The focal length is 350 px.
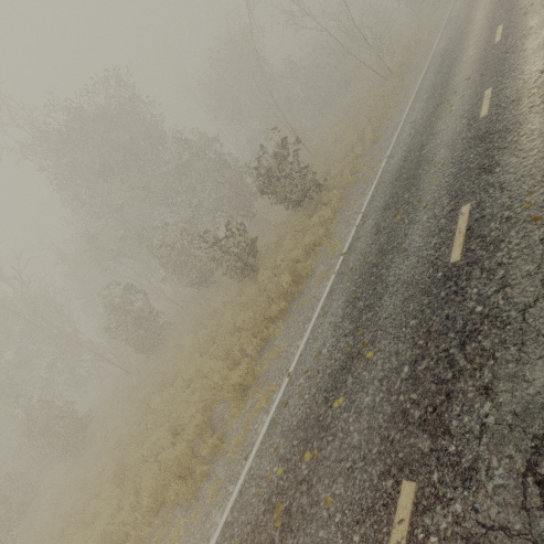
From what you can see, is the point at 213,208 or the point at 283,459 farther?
the point at 213,208

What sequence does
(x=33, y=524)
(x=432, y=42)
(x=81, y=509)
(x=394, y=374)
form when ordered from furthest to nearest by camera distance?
(x=432, y=42) → (x=33, y=524) → (x=81, y=509) → (x=394, y=374)

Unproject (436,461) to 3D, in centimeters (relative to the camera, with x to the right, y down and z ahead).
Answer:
(176, 204, 365)

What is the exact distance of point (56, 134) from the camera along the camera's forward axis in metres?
21.8

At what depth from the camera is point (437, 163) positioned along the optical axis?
8.80m

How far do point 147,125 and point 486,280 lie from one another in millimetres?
25335

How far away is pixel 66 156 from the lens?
20.9 meters

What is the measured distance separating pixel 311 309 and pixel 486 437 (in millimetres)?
5990

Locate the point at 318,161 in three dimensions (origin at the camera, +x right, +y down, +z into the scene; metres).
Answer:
(2.88, -6.79, 22.52)

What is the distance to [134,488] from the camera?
32.0 feet

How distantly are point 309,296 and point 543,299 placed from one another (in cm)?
633

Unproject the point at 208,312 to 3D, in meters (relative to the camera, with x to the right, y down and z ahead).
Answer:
(-3.22, 2.11, 17.68)

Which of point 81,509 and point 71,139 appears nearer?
point 81,509

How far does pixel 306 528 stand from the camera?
14.2 feet

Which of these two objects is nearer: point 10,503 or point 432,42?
point 10,503

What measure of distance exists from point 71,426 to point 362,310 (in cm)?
1967

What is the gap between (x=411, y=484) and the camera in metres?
3.68

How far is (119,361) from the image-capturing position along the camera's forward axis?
23428 mm

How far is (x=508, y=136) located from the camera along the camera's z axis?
7140 millimetres

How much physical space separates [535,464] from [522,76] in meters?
8.96

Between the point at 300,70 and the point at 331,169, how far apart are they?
78.1ft

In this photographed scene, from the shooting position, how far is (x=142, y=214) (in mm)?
23733

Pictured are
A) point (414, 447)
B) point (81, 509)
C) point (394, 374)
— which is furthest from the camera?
point (81, 509)
